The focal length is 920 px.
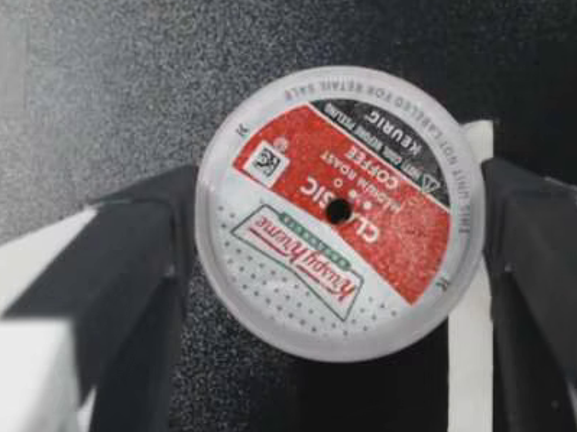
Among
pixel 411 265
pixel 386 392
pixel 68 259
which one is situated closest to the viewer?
pixel 68 259

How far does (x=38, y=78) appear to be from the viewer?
0.646 ft

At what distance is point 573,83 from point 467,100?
0.88 inches

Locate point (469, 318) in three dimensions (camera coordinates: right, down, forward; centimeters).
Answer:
(3.7, 2.1, 18.9)

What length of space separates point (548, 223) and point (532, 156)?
0.10 metres

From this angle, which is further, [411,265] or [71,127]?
[71,127]

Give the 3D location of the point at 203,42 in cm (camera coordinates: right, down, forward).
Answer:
(-1.8, -3.7, 19.5)

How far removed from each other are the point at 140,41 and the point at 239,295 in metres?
0.09

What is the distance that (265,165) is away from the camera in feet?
0.41

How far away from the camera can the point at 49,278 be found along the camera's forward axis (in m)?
0.08

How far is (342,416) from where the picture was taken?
19.1cm

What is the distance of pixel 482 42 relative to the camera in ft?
0.63

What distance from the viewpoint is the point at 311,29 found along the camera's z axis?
0.634 ft

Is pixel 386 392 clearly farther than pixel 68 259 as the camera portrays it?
Yes

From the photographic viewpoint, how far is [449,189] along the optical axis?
0.400 feet

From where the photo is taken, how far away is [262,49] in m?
0.19
